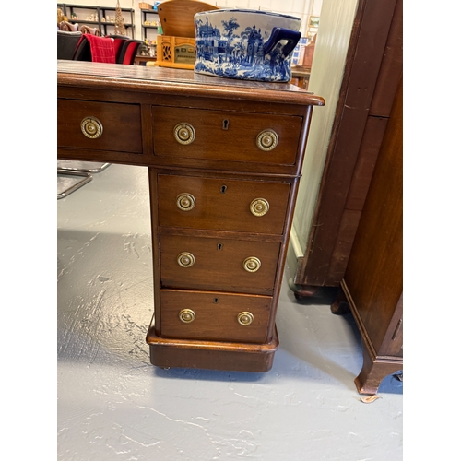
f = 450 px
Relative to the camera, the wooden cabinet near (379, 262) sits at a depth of 146 centimeters.
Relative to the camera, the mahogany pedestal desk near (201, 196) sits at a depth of 123 centimeters.
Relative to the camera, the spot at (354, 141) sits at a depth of 157 centimeters.
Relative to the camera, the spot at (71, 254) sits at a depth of 214 centimeters.
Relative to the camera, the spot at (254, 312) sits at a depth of 139 centimeters.
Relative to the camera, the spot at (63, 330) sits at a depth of 166 centimeters.
